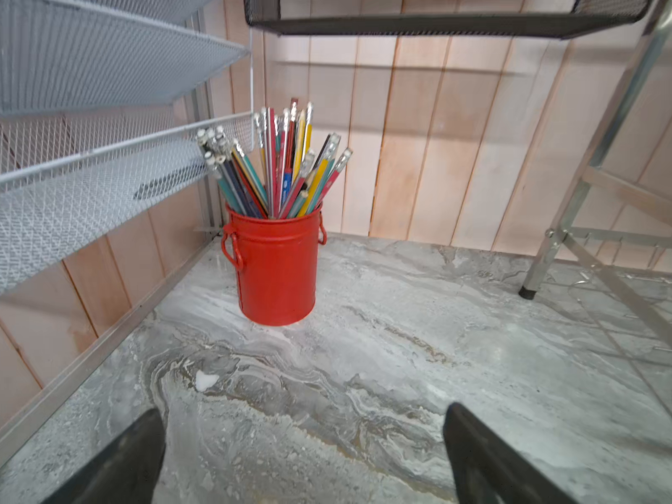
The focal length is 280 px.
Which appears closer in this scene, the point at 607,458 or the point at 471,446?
the point at 471,446

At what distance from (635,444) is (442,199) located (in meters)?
0.330

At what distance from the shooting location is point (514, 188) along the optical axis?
467 mm

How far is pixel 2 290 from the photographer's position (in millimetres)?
114

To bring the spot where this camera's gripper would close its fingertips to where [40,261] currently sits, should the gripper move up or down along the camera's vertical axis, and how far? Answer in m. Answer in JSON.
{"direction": "up", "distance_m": 0.049}

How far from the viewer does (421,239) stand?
51.5 cm

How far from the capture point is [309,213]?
25.8cm

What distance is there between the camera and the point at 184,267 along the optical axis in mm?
368

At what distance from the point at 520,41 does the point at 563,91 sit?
85mm

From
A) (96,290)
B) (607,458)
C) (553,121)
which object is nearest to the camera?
(607,458)

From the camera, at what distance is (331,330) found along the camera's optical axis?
0.299 meters

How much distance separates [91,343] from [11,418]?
9.2cm

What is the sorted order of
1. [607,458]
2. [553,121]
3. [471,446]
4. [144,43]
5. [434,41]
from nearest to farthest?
[471,446]
[144,43]
[607,458]
[434,41]
[553,121]

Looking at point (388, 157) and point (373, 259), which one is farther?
point (388, 157)

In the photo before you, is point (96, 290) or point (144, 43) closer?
point (144, 43)

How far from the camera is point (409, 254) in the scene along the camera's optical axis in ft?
1.467

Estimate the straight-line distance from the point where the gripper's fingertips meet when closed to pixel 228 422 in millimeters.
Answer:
152

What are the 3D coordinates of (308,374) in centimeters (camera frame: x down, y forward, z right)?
(10.4, 25.1, -2.6)

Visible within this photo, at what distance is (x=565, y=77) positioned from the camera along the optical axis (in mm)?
406

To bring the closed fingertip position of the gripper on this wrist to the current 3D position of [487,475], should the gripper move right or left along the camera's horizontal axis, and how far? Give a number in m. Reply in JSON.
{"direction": "right", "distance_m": 0.050}

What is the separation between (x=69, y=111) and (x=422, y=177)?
0.448 meters

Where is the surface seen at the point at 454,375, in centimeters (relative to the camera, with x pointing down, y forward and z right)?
(10.6, 26.9, 10.6)

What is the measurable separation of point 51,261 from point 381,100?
0.427 meters

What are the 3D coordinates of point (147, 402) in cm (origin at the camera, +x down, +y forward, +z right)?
(11.5, 21.0, -15.3)

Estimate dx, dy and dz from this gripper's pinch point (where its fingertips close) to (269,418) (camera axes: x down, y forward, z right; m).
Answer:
(0.069, 0.122, -0.041)

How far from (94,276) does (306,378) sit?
0.871 feet

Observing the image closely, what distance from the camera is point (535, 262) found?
14.30 inches
